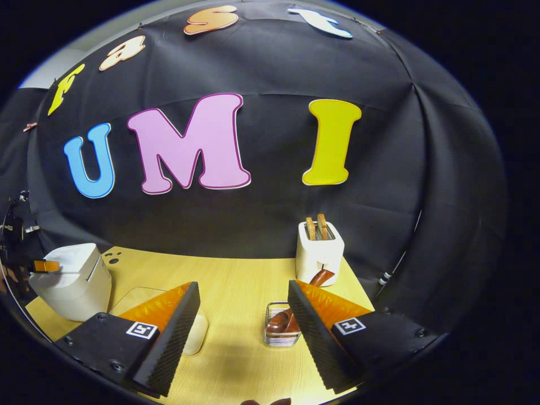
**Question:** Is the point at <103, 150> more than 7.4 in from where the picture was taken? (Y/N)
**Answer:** Y

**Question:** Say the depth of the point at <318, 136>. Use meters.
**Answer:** I'd estimate 0.456 m.

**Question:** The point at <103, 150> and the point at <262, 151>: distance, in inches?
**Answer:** Looks like 20.8 in.

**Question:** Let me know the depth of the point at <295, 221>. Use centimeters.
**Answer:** 60.4 cm.

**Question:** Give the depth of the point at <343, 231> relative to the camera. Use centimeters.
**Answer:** About 61.6 cm from the camera.

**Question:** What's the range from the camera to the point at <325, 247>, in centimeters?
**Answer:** Approximately 44.4 cm.

